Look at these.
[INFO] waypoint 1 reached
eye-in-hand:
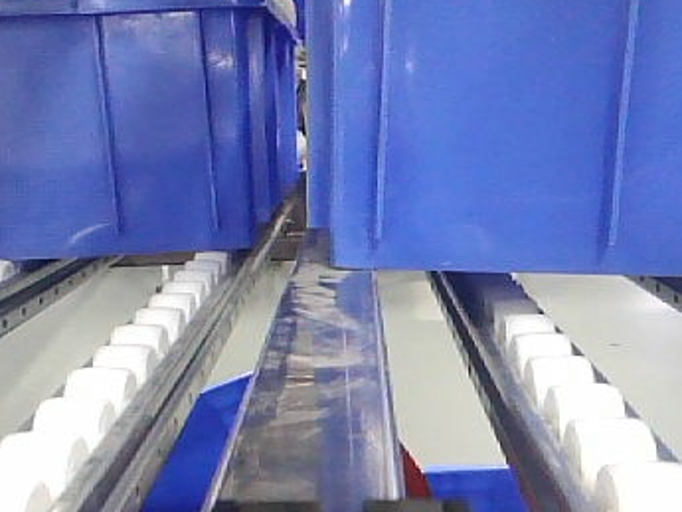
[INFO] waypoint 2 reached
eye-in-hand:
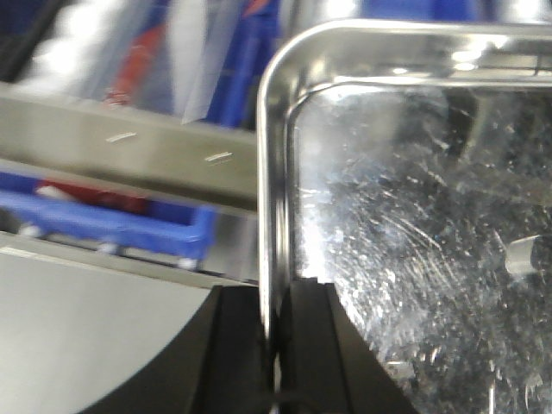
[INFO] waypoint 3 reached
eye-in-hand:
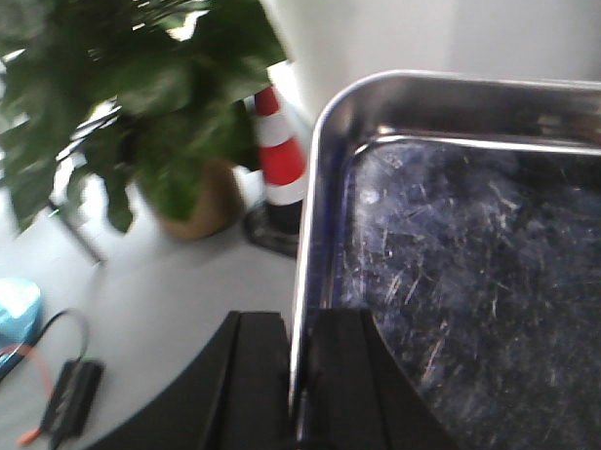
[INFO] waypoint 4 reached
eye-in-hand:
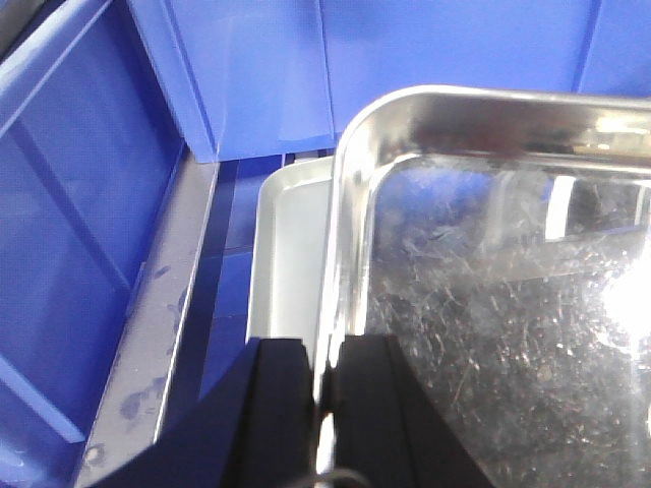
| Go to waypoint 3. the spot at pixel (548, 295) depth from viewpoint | 16.2 cm |
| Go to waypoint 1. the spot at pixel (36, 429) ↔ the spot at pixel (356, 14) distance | 21.6 cm |
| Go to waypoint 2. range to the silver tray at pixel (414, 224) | 14.1 cm |
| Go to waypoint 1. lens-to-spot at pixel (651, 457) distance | 28.8 cm |
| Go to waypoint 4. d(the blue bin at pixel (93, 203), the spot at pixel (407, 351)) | 20.6 cm |
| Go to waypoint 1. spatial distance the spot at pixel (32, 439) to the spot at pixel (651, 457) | 19.3 cm |
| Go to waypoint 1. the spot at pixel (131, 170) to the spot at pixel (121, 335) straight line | 24.6 cm |
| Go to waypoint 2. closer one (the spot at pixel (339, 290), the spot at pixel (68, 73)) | the spot at pixel (339, 290) |
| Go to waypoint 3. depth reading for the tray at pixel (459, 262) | 15.7 cm |
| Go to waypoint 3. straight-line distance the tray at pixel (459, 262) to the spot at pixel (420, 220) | 2.0 cm |
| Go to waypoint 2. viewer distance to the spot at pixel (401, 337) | 13.3 cm |
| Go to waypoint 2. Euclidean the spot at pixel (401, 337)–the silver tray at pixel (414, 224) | 3.6 cm |
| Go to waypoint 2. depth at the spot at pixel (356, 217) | 14.1 cm |
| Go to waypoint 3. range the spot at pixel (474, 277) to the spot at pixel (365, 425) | 9.0 cm |
